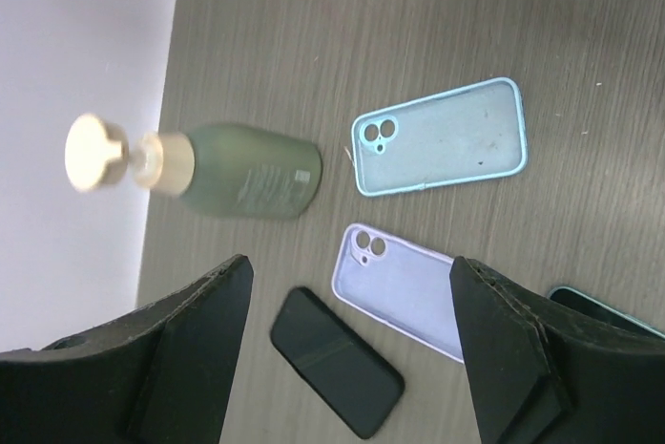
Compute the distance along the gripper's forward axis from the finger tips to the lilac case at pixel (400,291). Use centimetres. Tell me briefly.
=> I'd say 10.2 cm.
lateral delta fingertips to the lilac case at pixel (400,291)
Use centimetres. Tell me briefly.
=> It comes to 3.5 cm right.
